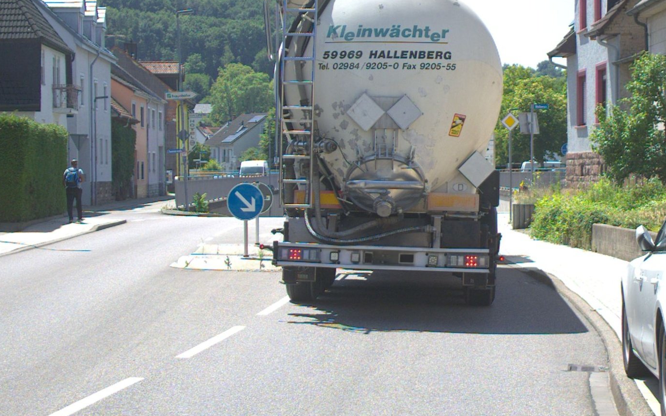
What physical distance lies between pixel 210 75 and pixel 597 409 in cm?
5734

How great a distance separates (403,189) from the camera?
16871 mm

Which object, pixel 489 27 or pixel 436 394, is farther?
pixel 489 27

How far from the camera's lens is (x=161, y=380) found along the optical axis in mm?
12331

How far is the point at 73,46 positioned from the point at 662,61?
125 ft

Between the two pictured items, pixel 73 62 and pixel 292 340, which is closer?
pixel 292 340

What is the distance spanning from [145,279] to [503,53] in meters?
8.26

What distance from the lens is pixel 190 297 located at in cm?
2021

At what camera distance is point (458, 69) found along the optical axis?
17.1 metres

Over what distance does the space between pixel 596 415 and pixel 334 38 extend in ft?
23.7

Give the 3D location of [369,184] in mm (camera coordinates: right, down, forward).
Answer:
(374, -242, 16906)

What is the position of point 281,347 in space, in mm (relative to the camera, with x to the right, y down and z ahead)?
(-459, 1249, 14856)

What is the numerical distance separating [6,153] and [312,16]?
2529cm

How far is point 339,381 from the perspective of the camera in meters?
12.4

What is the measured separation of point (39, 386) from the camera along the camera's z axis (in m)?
11.9

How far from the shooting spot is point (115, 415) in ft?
34.3

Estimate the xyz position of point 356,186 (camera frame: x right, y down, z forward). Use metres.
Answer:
(0.25, -0.22, 17.47)

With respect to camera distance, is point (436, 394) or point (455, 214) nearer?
point (436, 394)

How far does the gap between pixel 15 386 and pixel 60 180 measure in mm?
33581

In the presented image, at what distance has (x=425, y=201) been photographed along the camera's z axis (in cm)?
1763

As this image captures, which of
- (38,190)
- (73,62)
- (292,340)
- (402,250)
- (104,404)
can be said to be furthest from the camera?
(73,62)

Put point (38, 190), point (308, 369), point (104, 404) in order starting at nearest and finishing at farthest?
point (104, 404), point (308, 369), point (38, 190)

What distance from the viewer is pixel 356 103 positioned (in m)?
17.2
